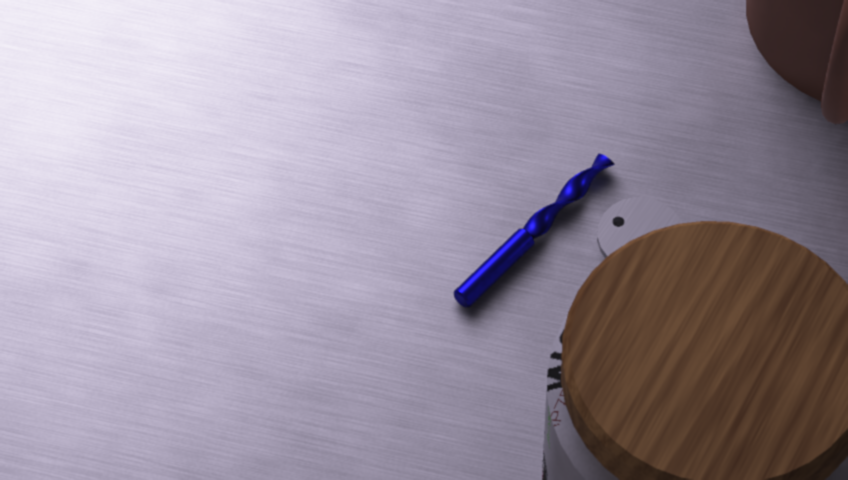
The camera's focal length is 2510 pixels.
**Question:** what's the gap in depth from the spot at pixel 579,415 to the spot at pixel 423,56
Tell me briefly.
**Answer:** About 21.4 cm.

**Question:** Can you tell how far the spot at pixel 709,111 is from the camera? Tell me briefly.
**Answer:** Close to 83.5 cm.

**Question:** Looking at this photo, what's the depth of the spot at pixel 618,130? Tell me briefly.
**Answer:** Looks like 83.2 cm.

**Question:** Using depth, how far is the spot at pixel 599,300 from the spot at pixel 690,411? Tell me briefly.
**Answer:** Around 3.9 cm.

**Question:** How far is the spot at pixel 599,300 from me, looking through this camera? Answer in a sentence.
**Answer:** That's 64.9 cm.

